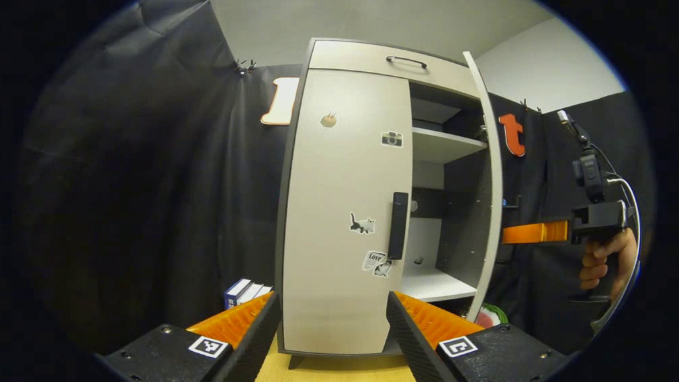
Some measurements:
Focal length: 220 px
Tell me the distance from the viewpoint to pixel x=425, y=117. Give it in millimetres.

The depth is 725 millimetres.

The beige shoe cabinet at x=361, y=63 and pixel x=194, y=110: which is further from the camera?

Pixel x=194, y=110, it's more distant.

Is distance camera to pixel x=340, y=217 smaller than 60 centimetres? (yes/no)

Yes.

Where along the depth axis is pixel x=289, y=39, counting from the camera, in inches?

It's roughly 41.9 inches from the lens.

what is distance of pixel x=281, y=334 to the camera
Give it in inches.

15.4 inches from the camera.

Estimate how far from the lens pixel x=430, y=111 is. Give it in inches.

Somewhere near 26.2 inches.

